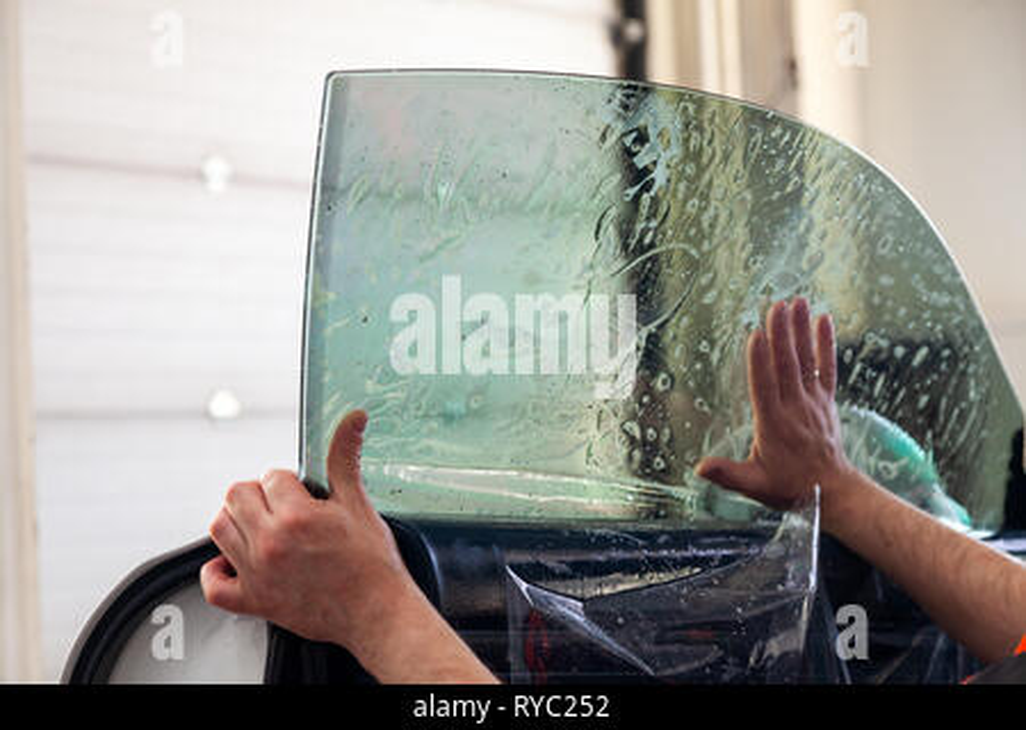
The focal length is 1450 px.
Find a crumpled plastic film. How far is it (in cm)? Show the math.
Pixel: (678, 619)
Edges: (509, 649), (815, 594)
Size in the image = sqrt((815 - 509)**2 + (649 - 594)**2) = 311 px
True size ~ 27.0 cm
Depth = focal length * true size / size in the image = 1450 * 27.0 / 311 = 125.9 cm
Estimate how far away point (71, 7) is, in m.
1.17
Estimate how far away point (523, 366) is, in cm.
125.7
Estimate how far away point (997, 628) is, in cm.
129.8
